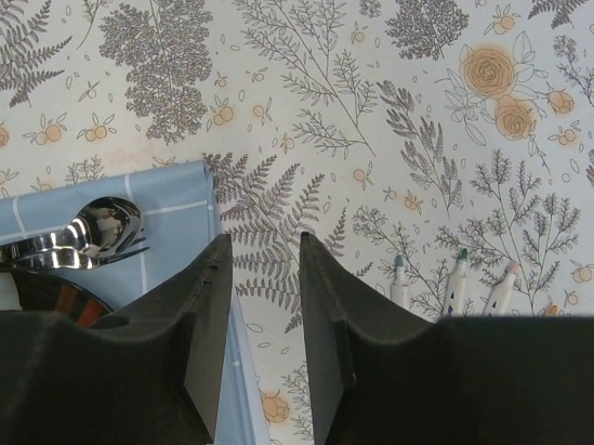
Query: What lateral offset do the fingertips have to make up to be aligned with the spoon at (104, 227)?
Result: left by 0.109 m
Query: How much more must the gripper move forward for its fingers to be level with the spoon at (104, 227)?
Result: 0.081 m
